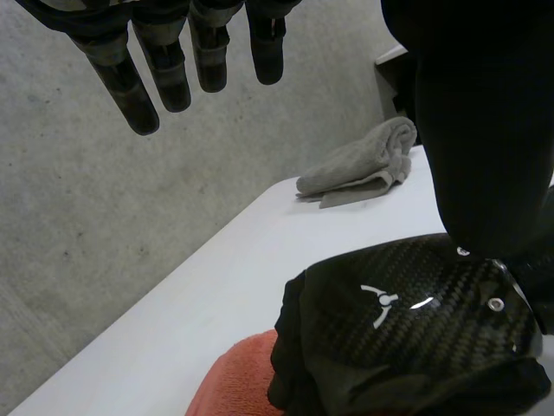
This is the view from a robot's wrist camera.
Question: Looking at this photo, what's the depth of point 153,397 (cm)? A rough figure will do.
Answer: about 37 centimetres

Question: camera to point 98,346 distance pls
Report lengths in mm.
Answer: about 564 millimetres

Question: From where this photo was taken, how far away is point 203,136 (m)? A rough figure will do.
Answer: about 0.83 metres

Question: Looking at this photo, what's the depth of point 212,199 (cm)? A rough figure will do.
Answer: about 83 centimetres

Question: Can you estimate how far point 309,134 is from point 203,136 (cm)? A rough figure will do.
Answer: about 44 centimetres

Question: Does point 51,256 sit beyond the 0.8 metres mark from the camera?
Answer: no

